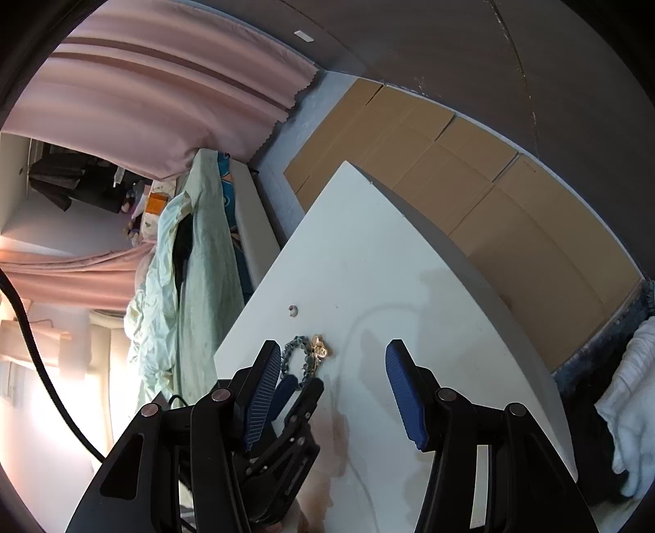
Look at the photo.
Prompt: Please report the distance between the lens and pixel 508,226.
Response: Close to 48.8 cm.

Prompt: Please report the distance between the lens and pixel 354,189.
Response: Close to 24.7 cm.

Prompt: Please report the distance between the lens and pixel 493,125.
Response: Close to 49.6 cm.

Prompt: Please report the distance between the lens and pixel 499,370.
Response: Close to 12.8 cm.

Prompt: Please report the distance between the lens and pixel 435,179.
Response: Close to 65.0 cm.

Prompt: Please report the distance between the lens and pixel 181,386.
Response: Close to 68.4 cm.

